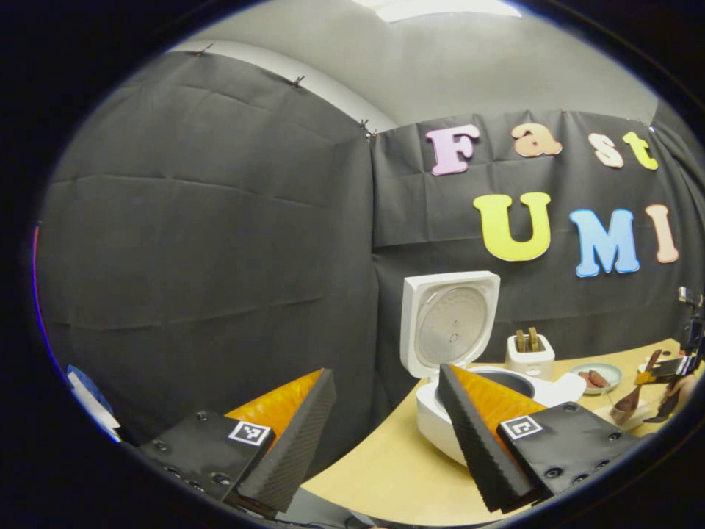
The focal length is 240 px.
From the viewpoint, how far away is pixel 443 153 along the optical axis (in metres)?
1.071

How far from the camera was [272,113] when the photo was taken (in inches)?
30.49

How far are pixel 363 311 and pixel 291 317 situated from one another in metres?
0.417

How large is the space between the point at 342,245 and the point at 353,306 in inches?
12.49

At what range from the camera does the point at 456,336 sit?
1.621 feet

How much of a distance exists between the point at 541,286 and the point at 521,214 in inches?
14.35

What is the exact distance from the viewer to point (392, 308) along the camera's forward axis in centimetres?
112.7

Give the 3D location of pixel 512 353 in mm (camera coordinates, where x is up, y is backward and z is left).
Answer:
(-303, -532, -469)

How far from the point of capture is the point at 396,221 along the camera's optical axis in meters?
1.181

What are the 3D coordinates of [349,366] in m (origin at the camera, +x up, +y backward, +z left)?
(-0.524, -0.977, 0.026)

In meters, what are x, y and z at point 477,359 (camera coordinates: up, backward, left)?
(-0.477, -0.841, -0.536)

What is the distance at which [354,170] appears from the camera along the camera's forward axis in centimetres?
120.1

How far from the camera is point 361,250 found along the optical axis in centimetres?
116.4

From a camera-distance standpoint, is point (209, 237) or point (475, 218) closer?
point (209, 237)

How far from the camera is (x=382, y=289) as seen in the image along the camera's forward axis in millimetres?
1171

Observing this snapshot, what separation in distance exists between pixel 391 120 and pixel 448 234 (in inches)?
112.35

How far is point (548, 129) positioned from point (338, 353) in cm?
166.3

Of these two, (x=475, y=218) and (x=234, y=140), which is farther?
(x=475, y=218)

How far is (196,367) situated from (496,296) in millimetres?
842

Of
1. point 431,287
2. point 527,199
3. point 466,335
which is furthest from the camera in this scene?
point 527,199

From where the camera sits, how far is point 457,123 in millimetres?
1031

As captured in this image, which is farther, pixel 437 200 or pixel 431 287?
pixel 437 200

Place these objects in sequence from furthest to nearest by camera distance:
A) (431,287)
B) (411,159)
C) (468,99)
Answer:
1. (468,99)
2. (411,159)
3. (431,287)
